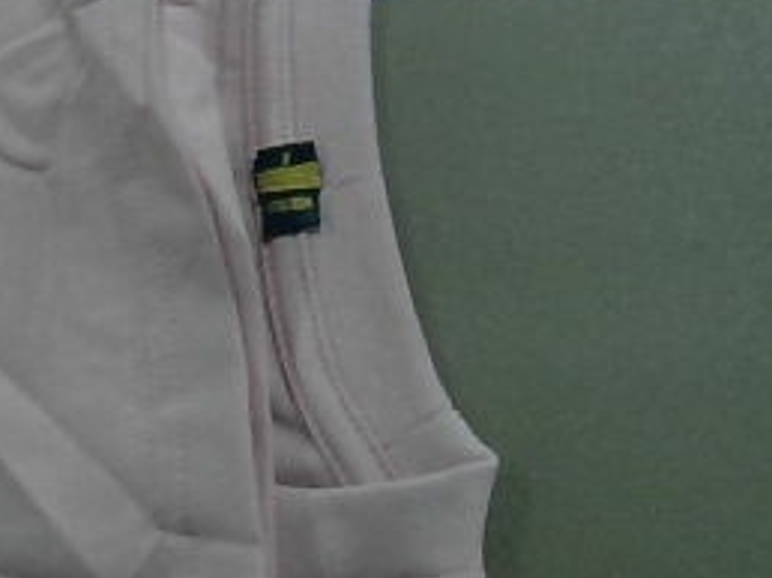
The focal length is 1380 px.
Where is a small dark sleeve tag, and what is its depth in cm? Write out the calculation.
Position in the image: (291, 166)
Edges: (282, 144), (297, 232)
Size in the image = sqrt((297 - 282)**2 + (232 - 144)**2) = 89 px
Physical size ~ 1.8 cm
Distance from the camera = focal length * physical size / size in the image = 1380 * 1.8 / 89 = 27.9 cm
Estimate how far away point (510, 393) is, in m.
0.237
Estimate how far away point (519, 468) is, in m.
0.232
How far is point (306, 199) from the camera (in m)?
0.256
